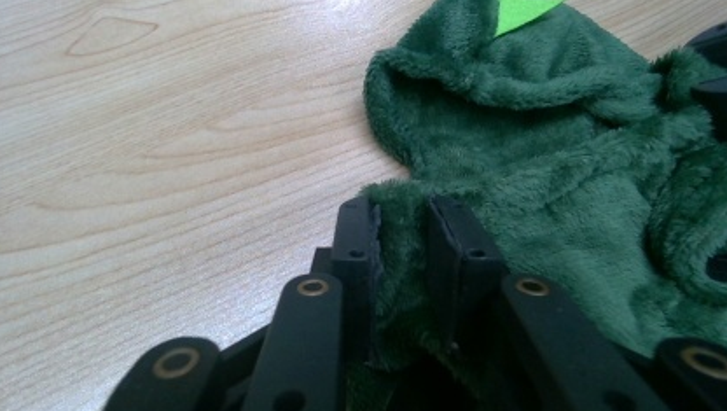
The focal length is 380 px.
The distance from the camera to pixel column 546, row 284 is 2.6 in.
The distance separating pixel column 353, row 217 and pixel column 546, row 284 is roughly 1.6 in.
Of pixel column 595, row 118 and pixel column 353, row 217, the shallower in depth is pixel column 353, row 217.
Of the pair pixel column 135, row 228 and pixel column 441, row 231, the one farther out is pixel column 135, row 228.
